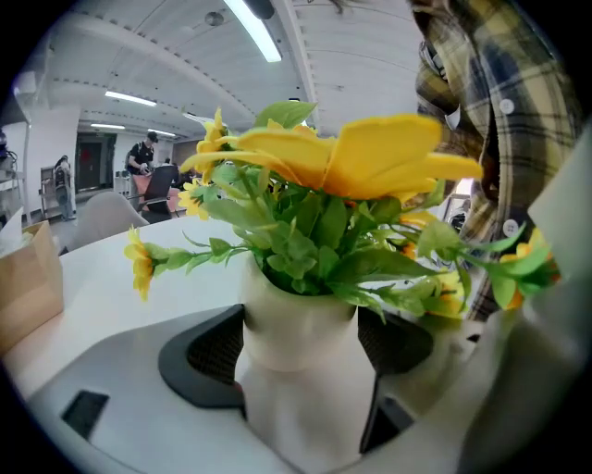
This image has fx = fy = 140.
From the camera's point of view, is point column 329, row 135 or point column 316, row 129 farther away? Point column 329, row 135.
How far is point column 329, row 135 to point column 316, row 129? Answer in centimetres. 77 cm.
